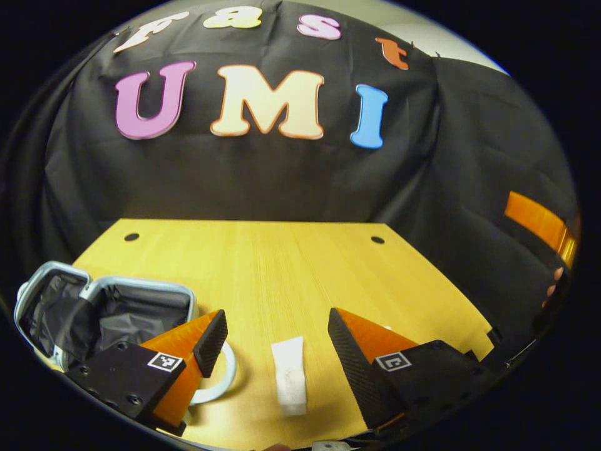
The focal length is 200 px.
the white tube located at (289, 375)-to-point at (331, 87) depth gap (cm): 31.0
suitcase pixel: (129, 300)
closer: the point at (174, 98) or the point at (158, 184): point at (174, 98)
